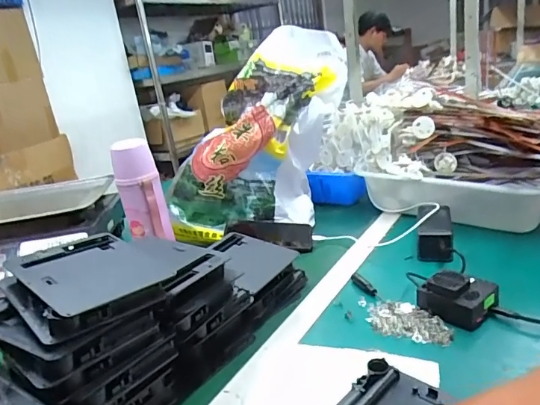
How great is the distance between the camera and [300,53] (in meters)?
0.957

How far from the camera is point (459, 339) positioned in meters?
0.522

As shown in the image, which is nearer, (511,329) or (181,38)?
(511,329)

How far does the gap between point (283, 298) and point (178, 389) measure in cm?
21.7

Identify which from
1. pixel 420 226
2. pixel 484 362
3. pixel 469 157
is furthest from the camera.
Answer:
pixel 469 157

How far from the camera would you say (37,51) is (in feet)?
6.117

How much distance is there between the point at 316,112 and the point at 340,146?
0.212 m

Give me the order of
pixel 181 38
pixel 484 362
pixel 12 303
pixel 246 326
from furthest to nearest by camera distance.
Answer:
pixel 181 38 > pixel 246 326 > pixel 484 362 > pixel 12 303

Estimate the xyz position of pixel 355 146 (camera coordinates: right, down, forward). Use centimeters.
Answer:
(21.1, -13.6, 110.6)

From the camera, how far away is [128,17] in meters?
2.103

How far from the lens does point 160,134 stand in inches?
93.85

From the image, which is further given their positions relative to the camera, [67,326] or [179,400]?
[179,400]

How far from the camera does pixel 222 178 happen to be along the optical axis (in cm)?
85.8

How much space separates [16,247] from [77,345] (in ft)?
1.637

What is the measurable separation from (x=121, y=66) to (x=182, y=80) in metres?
0.350

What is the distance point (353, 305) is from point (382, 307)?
39 millimetres

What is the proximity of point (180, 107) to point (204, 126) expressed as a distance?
16.6cm

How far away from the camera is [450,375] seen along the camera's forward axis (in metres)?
0.470

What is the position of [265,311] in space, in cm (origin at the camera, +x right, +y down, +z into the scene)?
(-0.6, 15.0, 62.5)

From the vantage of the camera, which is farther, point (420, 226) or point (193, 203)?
point (193, 203)

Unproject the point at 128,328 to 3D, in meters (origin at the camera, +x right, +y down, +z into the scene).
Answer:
(-0.127, 0.113, 0.409)

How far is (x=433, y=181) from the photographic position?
0.793 meters

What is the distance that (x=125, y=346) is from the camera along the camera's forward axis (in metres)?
0.408
